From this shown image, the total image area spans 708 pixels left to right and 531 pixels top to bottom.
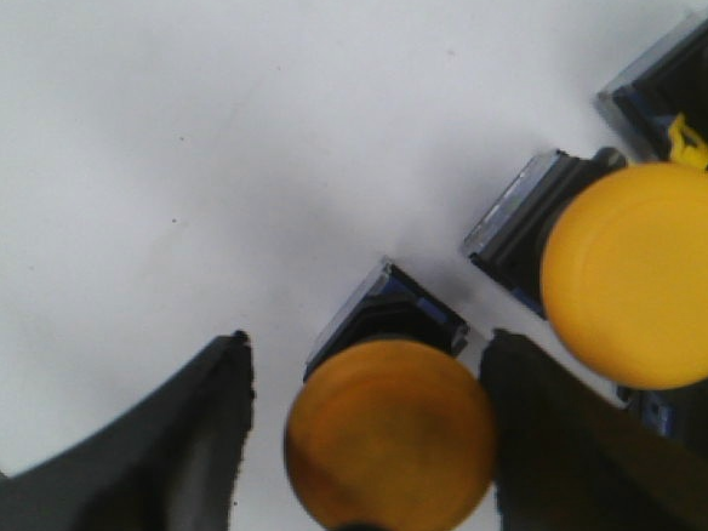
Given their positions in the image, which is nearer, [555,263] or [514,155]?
[555,263]

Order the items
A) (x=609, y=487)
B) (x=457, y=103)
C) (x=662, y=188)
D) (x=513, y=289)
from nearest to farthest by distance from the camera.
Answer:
(x=609, y=487)
(x=662, y=188)
(x=513, y=289)
(x=457, y=103)

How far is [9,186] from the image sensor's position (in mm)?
176

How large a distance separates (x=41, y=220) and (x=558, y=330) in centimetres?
14.8

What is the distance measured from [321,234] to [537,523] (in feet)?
0.335

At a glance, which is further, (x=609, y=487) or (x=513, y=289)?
(x=513, y=289)

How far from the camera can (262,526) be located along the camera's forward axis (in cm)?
19.0

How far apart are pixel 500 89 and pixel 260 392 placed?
11.4 cm

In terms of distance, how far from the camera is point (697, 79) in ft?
0.417

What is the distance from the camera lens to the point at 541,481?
0.093 meters

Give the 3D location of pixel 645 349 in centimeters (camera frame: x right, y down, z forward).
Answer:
(4.9, 1.4, 10.0)

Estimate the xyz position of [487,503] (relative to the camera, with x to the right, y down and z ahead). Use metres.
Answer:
(0.041, 0.073, 0.187)

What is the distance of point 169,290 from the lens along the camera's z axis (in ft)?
0.588

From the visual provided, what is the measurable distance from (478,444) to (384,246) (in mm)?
79

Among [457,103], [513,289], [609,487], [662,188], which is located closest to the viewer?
[609,487]

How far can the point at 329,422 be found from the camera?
0.106 metres

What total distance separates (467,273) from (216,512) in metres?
0.100

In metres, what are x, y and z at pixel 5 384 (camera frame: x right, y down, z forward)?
(-0.105, 0.036, 0.185)

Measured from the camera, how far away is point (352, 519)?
10.8 centimetres

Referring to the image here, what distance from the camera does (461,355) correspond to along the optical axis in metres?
0.180

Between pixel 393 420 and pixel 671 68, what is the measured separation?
0.101 meters

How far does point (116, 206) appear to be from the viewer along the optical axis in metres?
0.176
